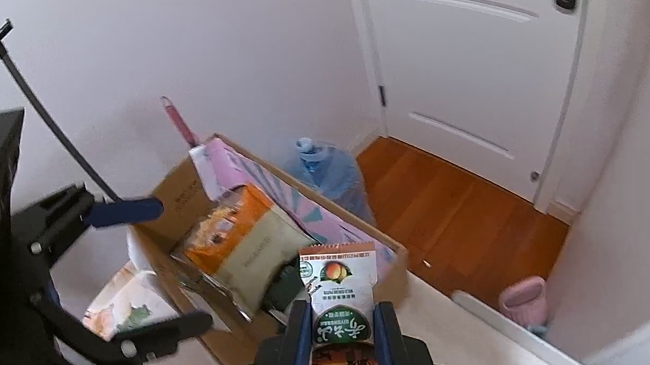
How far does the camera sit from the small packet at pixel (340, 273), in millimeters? 115 mm.
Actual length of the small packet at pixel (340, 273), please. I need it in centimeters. 3.5 cm.
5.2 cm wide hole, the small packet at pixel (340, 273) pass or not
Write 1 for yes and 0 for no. 1
